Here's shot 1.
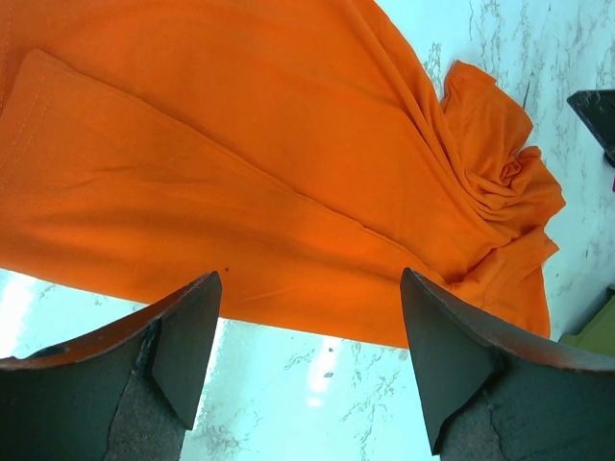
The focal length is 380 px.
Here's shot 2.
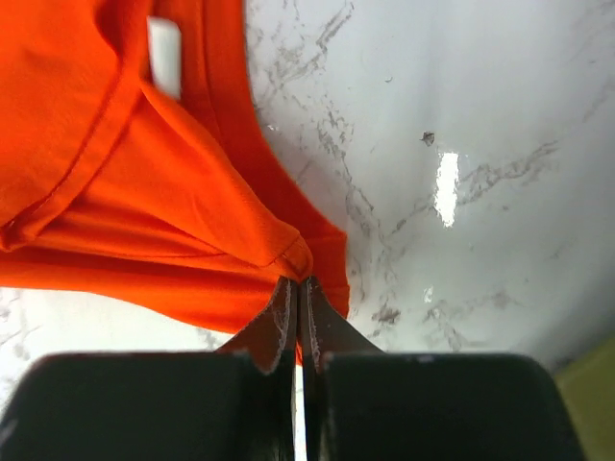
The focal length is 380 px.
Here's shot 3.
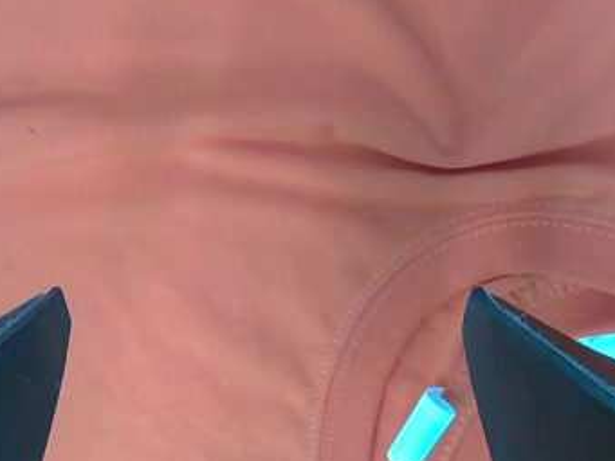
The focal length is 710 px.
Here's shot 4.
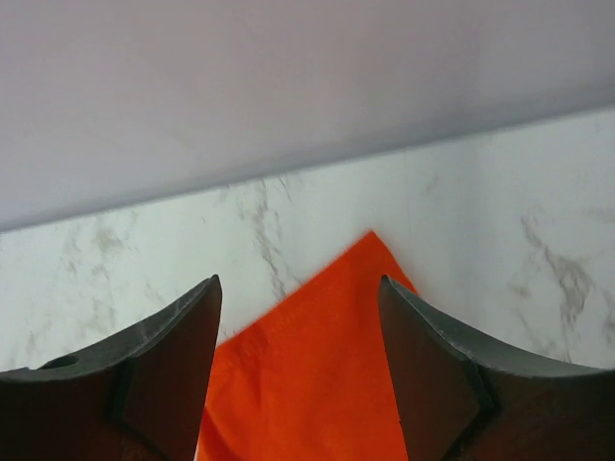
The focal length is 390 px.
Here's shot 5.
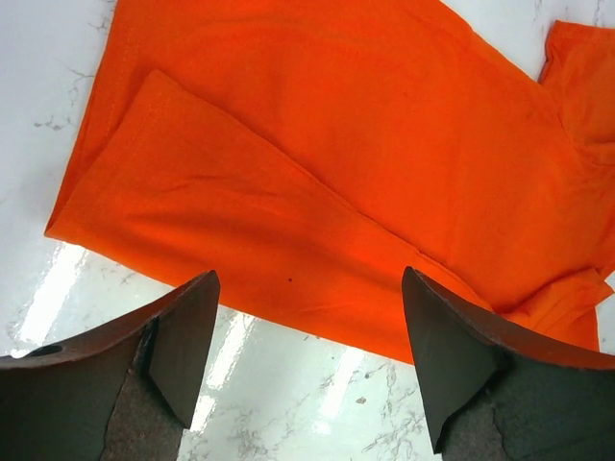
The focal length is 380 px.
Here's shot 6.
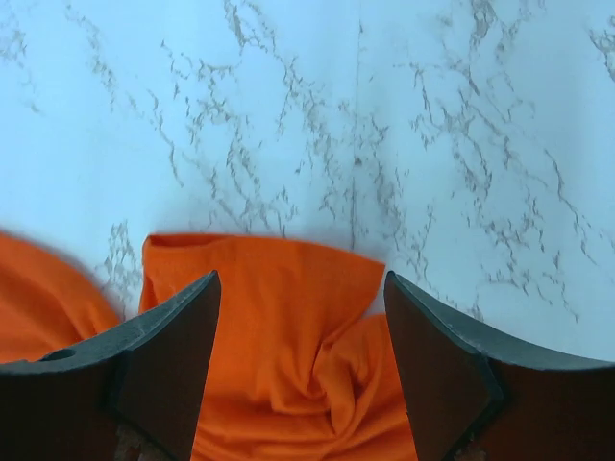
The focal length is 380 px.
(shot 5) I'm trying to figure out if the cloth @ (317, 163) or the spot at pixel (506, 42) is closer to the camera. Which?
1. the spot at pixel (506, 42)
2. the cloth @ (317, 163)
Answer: 2.
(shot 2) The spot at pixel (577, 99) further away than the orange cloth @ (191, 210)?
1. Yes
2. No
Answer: 2.
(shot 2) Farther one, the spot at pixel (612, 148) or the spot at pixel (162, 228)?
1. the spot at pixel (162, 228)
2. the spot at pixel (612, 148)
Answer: 1.
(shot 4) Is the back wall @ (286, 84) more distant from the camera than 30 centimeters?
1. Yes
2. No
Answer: 2.
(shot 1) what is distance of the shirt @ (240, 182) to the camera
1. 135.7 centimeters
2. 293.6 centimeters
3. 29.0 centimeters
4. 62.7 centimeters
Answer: 3.
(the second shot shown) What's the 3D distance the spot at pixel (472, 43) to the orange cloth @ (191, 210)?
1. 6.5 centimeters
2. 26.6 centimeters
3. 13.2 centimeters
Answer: 3.
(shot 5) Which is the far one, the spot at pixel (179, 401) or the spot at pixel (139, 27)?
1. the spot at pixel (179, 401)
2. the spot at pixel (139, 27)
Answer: 2.
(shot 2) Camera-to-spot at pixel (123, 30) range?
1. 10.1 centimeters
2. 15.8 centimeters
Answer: 2.
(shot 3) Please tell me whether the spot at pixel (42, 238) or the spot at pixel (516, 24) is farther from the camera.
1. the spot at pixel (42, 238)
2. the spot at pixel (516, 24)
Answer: 1.
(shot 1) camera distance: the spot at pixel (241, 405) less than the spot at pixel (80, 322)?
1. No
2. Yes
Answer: 1.
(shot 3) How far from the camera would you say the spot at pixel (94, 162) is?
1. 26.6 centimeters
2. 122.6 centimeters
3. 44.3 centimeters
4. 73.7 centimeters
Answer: 1.
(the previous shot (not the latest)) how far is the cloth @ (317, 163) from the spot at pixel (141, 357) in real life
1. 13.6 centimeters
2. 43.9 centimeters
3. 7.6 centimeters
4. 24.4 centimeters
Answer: 4.
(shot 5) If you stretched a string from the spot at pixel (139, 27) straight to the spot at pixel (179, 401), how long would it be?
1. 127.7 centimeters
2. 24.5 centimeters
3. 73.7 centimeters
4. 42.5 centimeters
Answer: 2.
